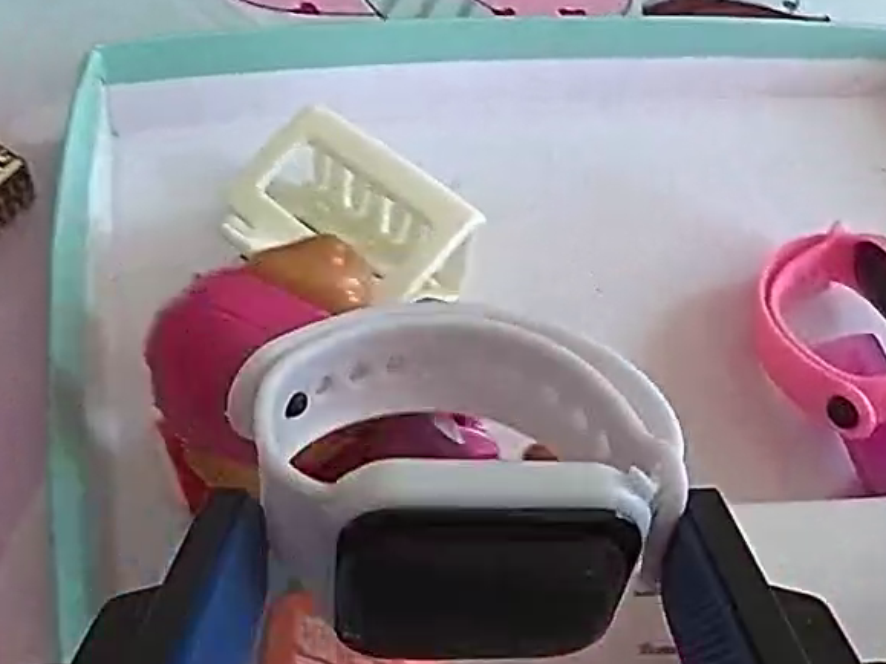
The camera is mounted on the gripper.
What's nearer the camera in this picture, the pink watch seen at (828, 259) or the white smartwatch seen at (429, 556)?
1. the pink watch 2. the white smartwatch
2
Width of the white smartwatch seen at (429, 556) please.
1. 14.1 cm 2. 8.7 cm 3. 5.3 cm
3
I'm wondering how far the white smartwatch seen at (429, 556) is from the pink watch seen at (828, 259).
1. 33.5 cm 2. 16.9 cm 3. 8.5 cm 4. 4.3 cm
2
